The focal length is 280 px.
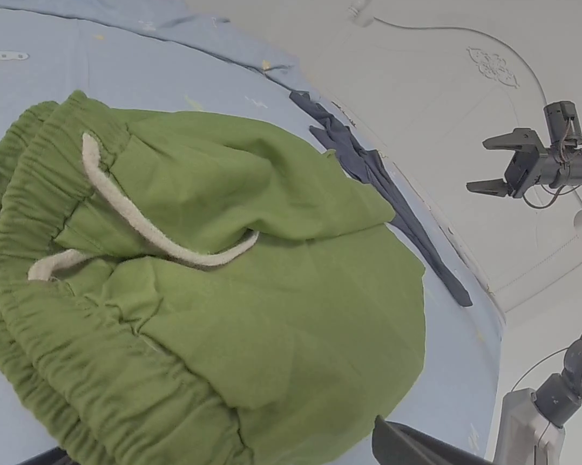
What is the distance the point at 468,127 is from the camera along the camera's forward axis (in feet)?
3.02

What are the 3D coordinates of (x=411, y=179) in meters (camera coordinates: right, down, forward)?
(0.459, -0.209, 1.060)

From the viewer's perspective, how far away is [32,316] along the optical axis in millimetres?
60

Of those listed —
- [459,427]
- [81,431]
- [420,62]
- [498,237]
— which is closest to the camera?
[81,431]

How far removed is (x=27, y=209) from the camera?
0.07 m

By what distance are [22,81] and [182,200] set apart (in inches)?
9.78

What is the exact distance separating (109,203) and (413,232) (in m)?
0.57

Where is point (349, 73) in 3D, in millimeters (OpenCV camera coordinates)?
(279, -729, 1236)

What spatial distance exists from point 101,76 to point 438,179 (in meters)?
1.04

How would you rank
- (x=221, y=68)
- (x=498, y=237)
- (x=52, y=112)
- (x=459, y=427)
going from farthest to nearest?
(x=498, y=237)
(x=221, y=68)
(x=459, y=427)
(x=52, y=112)

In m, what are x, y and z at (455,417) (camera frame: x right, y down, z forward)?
(0.200, 0.199, 0.257)

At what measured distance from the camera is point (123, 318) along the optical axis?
7.8 cm

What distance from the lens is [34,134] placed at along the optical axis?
77 mm

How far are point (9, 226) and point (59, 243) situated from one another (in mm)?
20

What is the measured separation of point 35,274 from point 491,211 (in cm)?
110.9

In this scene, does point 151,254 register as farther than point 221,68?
No

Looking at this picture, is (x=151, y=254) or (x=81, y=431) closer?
(x=81, y=431)

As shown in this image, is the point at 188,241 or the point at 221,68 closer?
the point at 188,241

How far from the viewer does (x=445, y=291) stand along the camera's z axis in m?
0.52

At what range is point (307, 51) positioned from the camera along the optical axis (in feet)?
4.59

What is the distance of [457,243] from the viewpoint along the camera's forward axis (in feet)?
3.03

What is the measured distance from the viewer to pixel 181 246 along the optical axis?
129mm

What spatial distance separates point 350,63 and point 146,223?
55.54 inches
